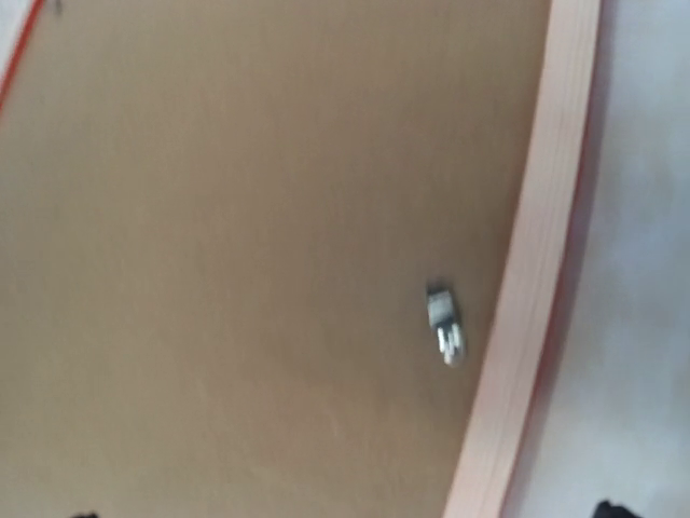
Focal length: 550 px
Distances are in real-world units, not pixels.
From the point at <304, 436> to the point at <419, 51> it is fourteen centimetres.
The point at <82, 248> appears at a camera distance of twenty-four centimetres.
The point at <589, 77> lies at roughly sixteen centimetres from the camera.
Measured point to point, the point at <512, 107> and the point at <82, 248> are nineteen centimetres apart.
